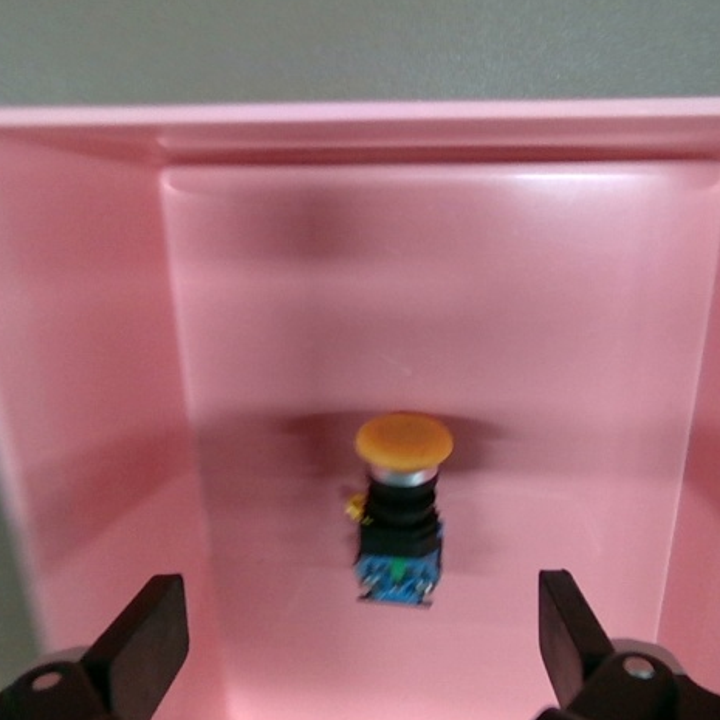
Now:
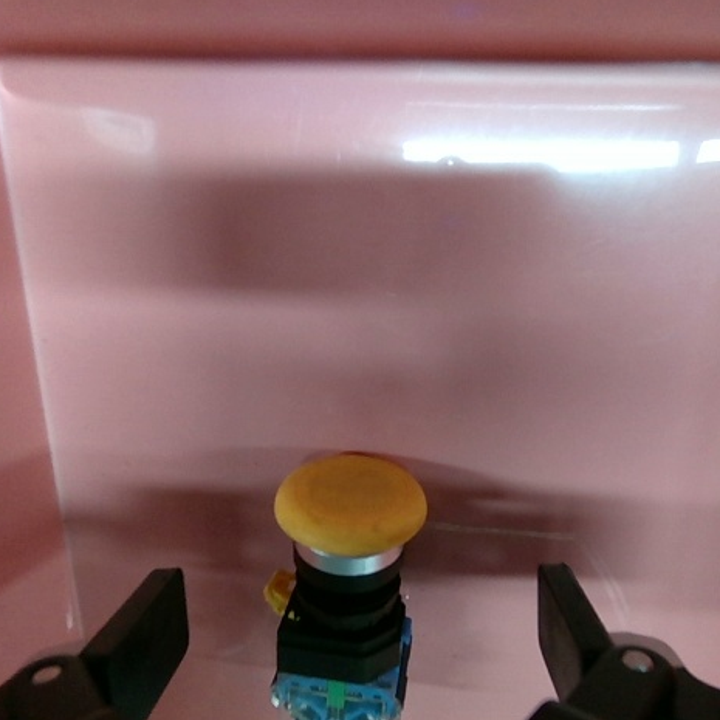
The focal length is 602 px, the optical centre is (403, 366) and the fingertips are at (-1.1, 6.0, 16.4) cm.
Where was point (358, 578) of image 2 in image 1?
[410, 488]
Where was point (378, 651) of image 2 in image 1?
[424, 537]
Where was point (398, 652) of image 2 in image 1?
[436, 542]
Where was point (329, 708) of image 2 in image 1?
[392, 580]
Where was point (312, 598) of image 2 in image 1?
[380, 502]
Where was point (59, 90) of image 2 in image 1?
[207, 184]
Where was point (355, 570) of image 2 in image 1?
[408, 483]
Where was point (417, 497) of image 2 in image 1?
[446, 435]
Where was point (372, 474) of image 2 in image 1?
[416, 421]
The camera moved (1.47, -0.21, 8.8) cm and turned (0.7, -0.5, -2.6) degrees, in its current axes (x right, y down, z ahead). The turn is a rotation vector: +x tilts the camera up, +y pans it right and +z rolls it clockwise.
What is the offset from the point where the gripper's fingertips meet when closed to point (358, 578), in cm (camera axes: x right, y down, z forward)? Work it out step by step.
Match in image 1: (410, 488)
Lens distortion: small
With the camera's turn undone = (410, 488) rotated by (-0.7, 0.5, 2.6) degrees = (410, 496)
Parallax in y = 496 − 578 = -82 px
Pixels from centre = 496 − 366 = 130 px
Depth = (focal length × move down − pixels from centre × move ahead) ÷ parallax = (602 × (-0.21) − 130 × 8.8) ÷ (-82) = (-126.42 − 1144) ÷ (-82) = -1270.42 ÷ (-82) = 15.5 cm
Right of the camera = (x − centre x) × depth ÷ focal length = (358 − 403) × 15.5 ÷ 602 = -1.2 cm
Down from the camera = (y − centre y) × depth ÷ focal length = (578 − 366) × 15.5 ÷ 602 = 5.5 cm
Offset = (right, down, depth) − fingertips = (-1.2, 5.5, 15.5) − (-1.1, 6.0, 16.4) = (-0.1, -0.5, -0.9) cm
Would closing now pinch that exact spot? yes
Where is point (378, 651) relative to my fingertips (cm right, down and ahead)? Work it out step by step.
Match in image 1: (424, 537)
Lens distortion: small
With the camera's turn undone = (424, 537) rotated by (-0.7, 0.5, 2.6) degrees = (421, 546)
Parallax in y = 546 − 651 = -105 px
Pixels from centre = 546 − 366 = 180 px
Depth = (focal length × move down − pixels from centre × move ahead) ÷ parallax = (602 × (-0.21) − 180 × 8.8) ÷ (-105) = (-126.42 − 1584) ÷ (-105) = -1710.42 ÷ (-105) = 16.3 cm
Right of the camera = (x − centre x) × depth ÷ focal length = (378 − 403) × 16.3 ÷ 602 = -0.7 cm
Down from the camera = (y − centre y) × depth ÷ focal length = (651 − 366) × 16.3 ÷ 602 = 7.7 cm
Offset = (right, down, depth) − fingertips = (-0.7, 7.7, 16.3) − (-1.1, 6.0, 16.4) = (0.4, 1.7, -0.1) cm
Would closing now pinch that exact spot? maybe
